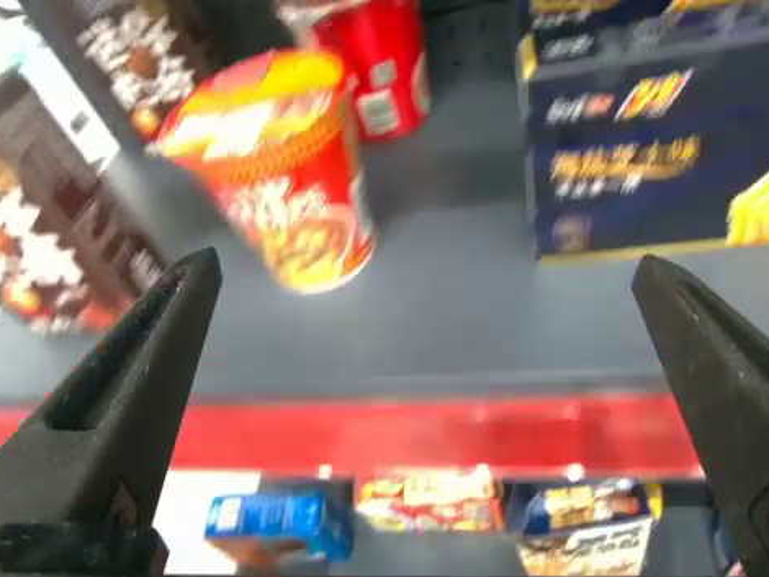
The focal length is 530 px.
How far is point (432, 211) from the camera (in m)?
0.34
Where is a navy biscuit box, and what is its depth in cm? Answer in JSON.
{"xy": [714, 144], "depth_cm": 22.2}
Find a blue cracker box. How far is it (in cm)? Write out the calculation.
Position in the image: (274, 530)
Edge pixels: (206, 532), (352, 527)
Apparent span = √((352 − 206)² + (532 − 527)²) = 146 px
Real span ≈ 16.2 cm
Distance from the camera = focal length × real span / apparent span = 530 × 16.2 / 146 = 58.8 cm
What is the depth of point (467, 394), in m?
0.25
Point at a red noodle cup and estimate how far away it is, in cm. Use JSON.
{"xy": [259, 131], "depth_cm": 23.5}
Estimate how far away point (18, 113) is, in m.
0.24
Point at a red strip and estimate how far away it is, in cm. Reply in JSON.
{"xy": [616, 433], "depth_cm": 23.3}
